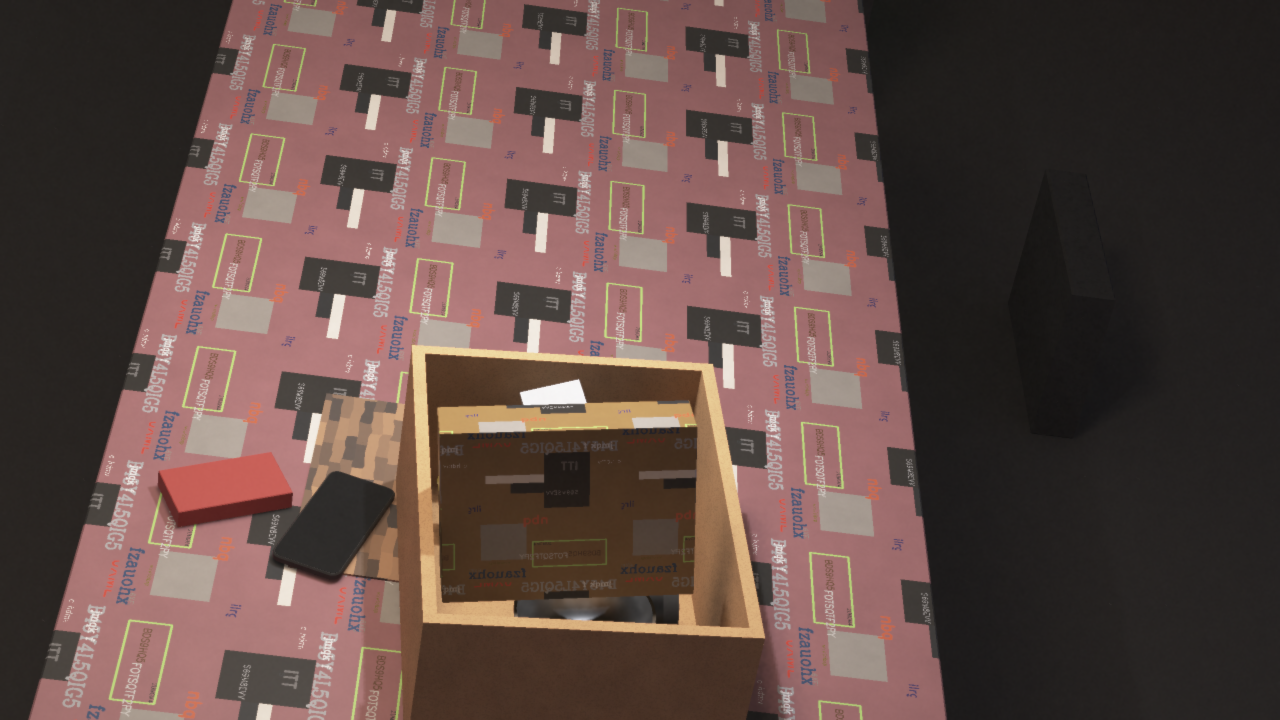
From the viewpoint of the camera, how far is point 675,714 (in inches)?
92.93

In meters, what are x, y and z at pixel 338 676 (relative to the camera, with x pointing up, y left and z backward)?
(-0.293, 0.279, -2.445)

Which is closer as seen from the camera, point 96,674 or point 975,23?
point 96,674

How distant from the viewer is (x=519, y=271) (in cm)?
301.8

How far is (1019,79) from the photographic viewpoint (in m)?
5.498

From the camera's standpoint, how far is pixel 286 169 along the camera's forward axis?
10.227 ft

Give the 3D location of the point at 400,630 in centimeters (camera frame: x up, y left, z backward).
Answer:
(-25.6, 22.7, -250.3)

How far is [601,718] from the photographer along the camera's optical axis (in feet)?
7.726

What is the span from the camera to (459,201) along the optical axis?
122.71 inches

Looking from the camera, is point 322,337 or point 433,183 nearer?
point 322,337

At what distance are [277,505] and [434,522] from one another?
156mm

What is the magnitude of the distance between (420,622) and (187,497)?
398 mm

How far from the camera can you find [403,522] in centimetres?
254.9

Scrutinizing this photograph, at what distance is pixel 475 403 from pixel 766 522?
13.14 inches

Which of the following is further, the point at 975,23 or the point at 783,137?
the point at 975,23

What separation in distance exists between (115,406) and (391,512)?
5.448 feet

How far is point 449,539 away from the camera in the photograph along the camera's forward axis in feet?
7.795
